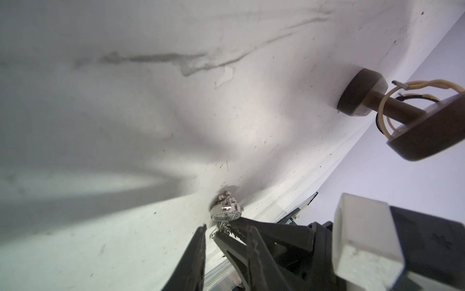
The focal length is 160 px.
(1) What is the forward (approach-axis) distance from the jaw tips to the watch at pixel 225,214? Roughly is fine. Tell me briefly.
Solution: Something like 3 centimeters.
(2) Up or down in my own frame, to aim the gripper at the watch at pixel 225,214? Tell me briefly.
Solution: Move the gripper down.
